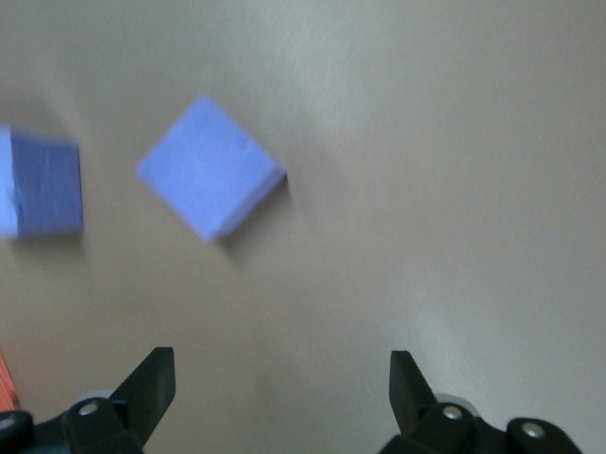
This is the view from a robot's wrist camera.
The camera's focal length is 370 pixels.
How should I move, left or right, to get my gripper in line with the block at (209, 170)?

left

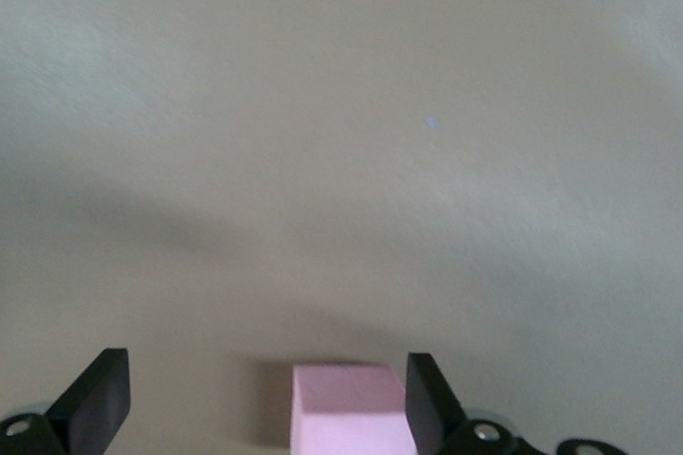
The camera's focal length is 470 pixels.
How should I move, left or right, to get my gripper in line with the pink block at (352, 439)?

right

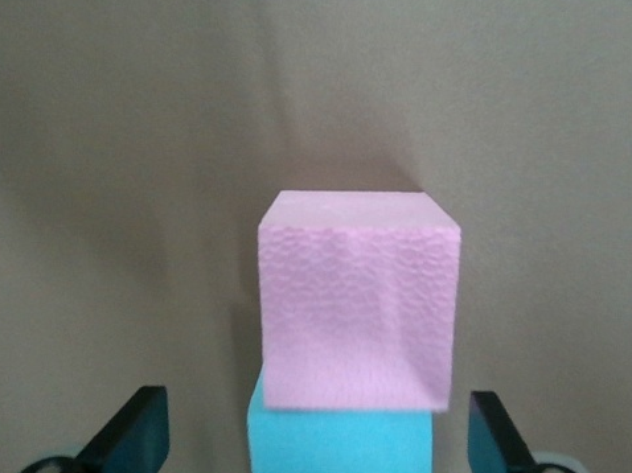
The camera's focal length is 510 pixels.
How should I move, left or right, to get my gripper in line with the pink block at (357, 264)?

right

